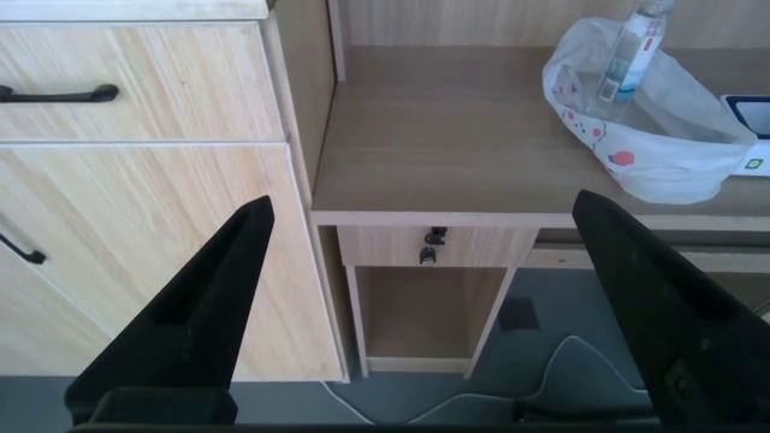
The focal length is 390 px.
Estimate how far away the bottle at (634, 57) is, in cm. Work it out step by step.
Actual span ≈ 5.6 cm
Edge pixels: (614, 47), (648, 64)
Span in the image = √((648 − 614)² + (64 − 47)²) = 38 px
Depth = focal length × actual span ÷ span in the image = 390 × 5.6 ÷ 38 = 57.5 cm
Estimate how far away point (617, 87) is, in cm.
60.3
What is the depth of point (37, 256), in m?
0.58
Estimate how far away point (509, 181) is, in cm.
57.0
